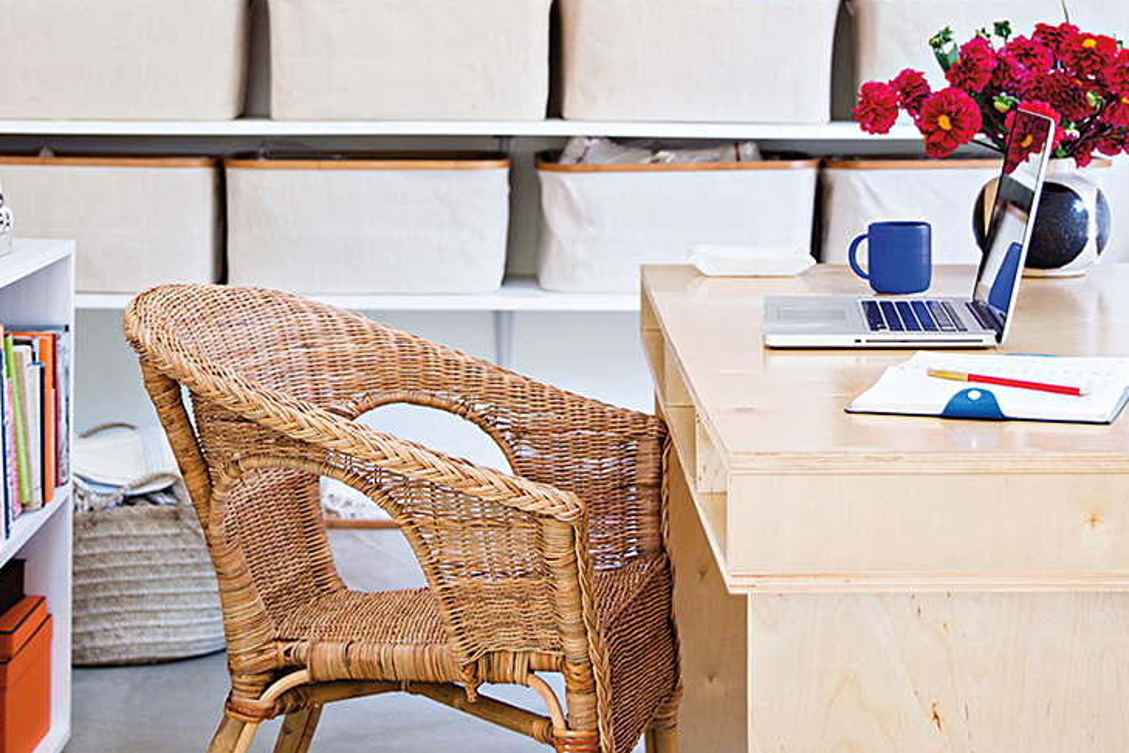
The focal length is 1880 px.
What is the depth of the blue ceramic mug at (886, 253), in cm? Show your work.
Endpoints: (848, 257), (932, 257)
Real size: about 10.8 cm
Size in pixels = 932 - 848 = 84 px
Distance = focal length * real size / size in pixels = 1880 * 10.8 / 84 = 241.7 cm
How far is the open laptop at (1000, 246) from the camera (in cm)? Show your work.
Endpoints: (765, 345), (1055, 125)
Real size: about 41.1 cm
Size in pixels = sqrt((1055 - 765)^2 + (345 - 125)^2) = 364 px
Distance = focal length * real size / size in pixels = 1880 * 41.1 / 364 = 212.3 cm
